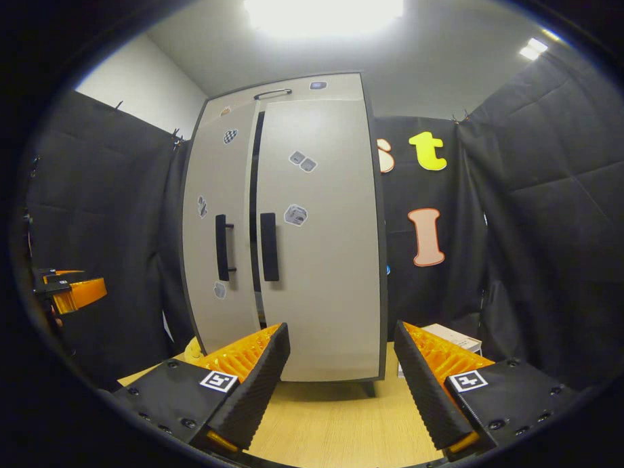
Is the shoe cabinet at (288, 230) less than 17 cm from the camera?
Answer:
Nope
